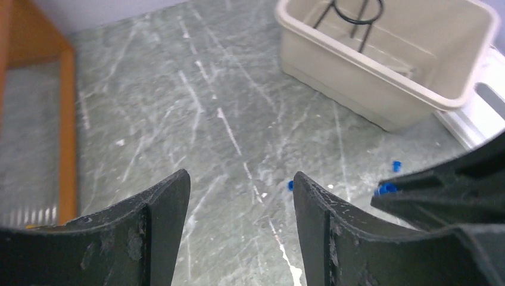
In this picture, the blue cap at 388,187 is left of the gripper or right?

right

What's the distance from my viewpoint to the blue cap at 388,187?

~225 millimetres

